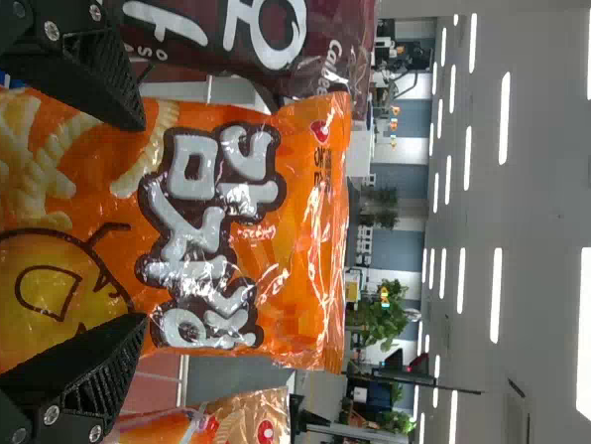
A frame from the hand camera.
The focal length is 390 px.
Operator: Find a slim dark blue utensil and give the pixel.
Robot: not found
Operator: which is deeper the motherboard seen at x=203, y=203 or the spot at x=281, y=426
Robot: motherboard not visible
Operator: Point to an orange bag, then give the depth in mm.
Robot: x=225, y=212, 194 mm
